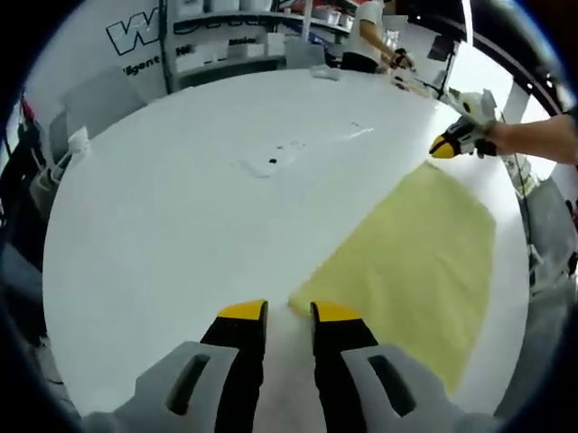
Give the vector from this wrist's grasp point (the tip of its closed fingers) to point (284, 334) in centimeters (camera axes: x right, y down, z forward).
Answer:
(-0.4, 4.4, 0.8)

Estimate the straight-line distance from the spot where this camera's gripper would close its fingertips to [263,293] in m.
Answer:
0.039

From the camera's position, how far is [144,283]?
0.139 m

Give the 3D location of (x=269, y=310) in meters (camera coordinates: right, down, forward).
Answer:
(-0.019, 0.078, 0.144)

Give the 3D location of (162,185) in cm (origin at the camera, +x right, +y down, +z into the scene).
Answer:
(-18.0, -4.2, 21.8)

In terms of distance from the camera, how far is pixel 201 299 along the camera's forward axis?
0.142m

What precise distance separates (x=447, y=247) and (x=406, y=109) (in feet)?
2.033

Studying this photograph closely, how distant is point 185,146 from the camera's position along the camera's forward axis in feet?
0.903

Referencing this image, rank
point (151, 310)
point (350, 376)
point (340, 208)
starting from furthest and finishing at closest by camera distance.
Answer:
1. point (340, 208)
2. point (151, 310)
3. point (350, 376)

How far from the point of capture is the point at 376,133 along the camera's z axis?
1.153 feet

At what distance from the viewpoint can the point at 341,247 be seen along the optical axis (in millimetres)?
183

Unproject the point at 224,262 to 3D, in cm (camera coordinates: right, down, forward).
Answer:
(-6.3, 4.3, 16.5)

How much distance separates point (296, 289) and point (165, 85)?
93.43 inches

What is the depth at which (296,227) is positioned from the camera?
0.195 m

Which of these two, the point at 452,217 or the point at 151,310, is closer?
the point at 151,310

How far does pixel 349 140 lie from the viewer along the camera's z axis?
31.7 cm

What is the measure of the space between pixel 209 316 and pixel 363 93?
77.6 cm

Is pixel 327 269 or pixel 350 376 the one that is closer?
pixel 350 376

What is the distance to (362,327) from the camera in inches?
2.97

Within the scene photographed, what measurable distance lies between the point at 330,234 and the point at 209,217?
128mm

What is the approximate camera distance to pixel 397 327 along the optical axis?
134 mm

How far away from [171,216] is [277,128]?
23.4 cm

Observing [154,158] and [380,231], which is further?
[154,158]

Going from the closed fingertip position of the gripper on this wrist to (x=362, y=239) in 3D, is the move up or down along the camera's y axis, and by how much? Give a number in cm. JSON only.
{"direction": "up", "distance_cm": 2.6}

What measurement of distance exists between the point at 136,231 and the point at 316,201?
8.68 inches

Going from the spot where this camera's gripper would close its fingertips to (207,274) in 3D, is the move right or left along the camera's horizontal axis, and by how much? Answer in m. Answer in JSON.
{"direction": "left", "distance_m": 0.075}

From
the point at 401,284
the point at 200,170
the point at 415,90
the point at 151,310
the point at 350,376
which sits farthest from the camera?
the point at 415,90
